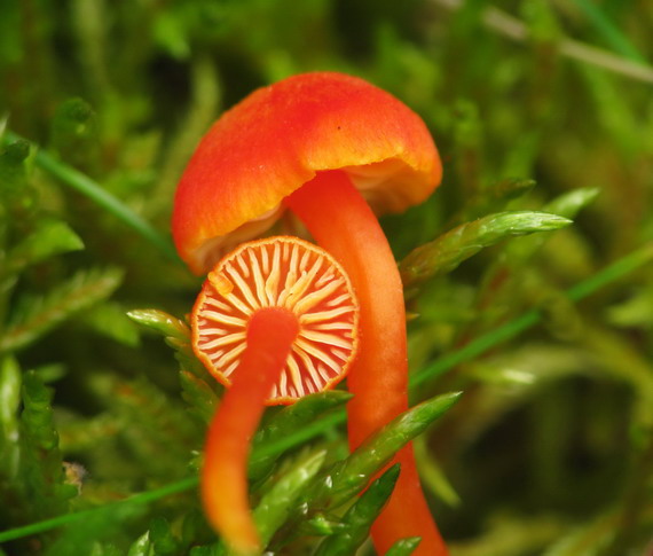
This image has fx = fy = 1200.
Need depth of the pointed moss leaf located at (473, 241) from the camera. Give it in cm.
about 7.6 centimeters
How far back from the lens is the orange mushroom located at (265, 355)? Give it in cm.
about 6.5 centimeters
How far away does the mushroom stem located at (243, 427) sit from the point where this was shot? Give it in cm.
about 6.2 centimeters
